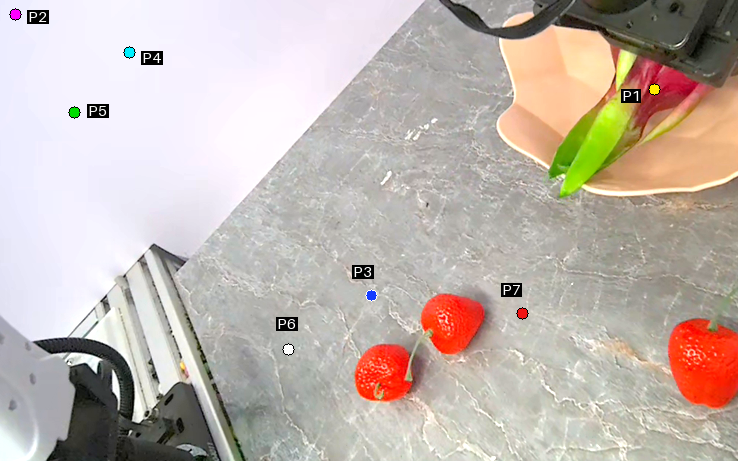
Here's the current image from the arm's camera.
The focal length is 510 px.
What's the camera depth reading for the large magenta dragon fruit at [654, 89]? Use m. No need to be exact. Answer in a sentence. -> It's roughly 0.29 m from the lens.
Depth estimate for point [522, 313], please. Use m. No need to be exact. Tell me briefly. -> Roughly 0.33 m.
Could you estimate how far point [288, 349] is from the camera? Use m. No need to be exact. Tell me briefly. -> 0.46 m from the camera.
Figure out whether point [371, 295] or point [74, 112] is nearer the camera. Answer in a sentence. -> Point [371, 295] is closer.
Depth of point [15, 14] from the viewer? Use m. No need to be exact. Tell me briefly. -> Estimated at 0.57 m.
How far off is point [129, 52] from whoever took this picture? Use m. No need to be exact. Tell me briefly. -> Close to 0.60 m.
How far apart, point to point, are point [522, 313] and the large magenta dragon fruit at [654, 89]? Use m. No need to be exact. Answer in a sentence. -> I get 0.16 m.
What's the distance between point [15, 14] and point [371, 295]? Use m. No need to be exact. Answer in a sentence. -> It comes to 0.41 m.
